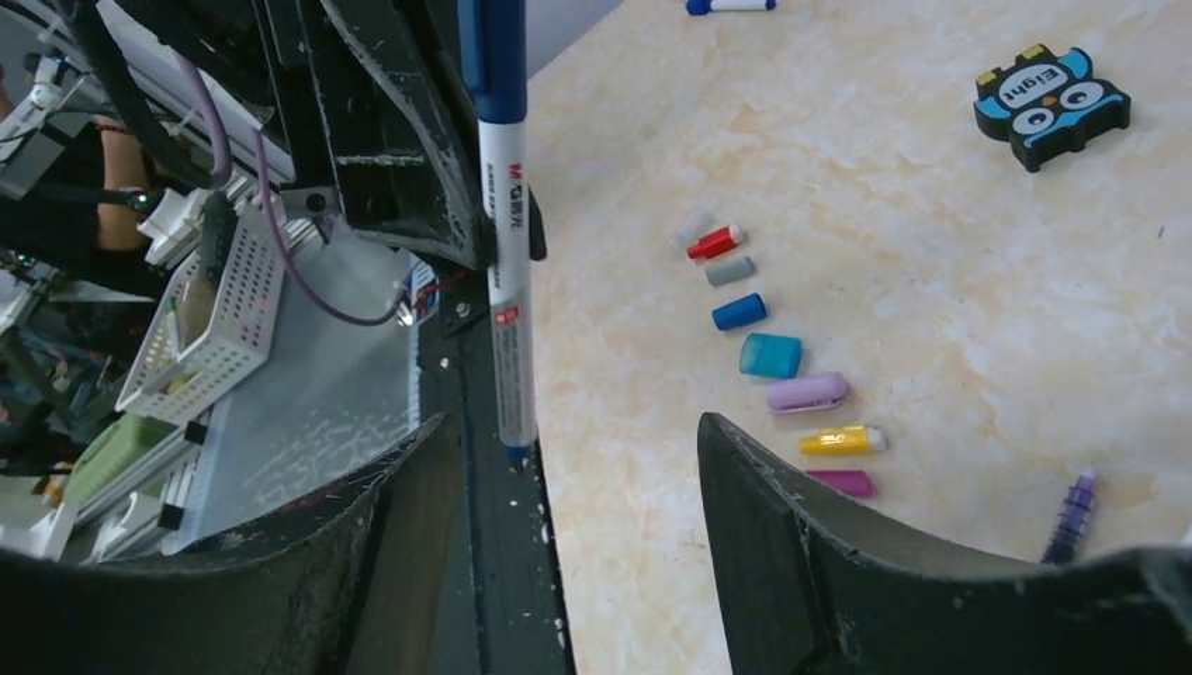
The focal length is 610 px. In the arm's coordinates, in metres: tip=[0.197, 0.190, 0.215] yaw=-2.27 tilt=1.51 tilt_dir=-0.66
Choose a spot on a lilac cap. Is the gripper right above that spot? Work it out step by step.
Lilac cap: pixel (813, 393)
Going straight down, the gripper lands at: (820, 598)
Error right in the picture ≈ 0.023 m
Error up in the picture ≈ 0.095 m
Picture right, in the arm's axes = (cos(yaw), sin(yaw)) = (cos(-2.27), sin(-2.27)) = (-0.644, -0.765)
Picture up, in the arm's axes = (-sin(yaw), cos(yaw)) = (0.765, -0.644)
Move = error right × picture right + error up × picture up = 0.023 × (-0.644, -0.765) + 0.095 × (0.765, -0.644) = (0.058, -0.079) m
Goal = tip + move = (0.197, 0.190) + (0.058, -0.079) = (0.255, 0.111) m
Length of the move = √(0.058² + (-0.079)²) = 0.098 m
Lined up (within 0.02 m)? 0.098 ≥ 0.02, so no
